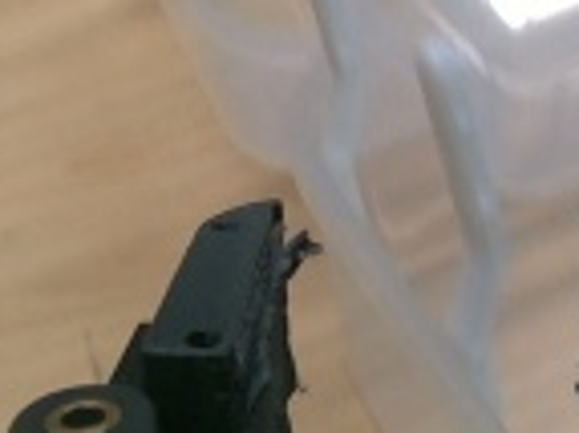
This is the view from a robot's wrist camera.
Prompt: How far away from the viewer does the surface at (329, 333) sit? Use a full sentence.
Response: Looking through the camera, the surface at (329, 333) is about 11.3 inches away.

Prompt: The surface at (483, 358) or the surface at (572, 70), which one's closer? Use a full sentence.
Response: Of the surface at (572, 70) and the surface at (483, 358), the one in front from the camera's view is the surface at (483, 358).

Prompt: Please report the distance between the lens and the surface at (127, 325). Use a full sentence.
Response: The depth at the surface at (127, 325) is 11.8 inches.

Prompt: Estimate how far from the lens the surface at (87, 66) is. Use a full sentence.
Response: The range from the camera to the surface at (87, 66) is 15.4 inches.

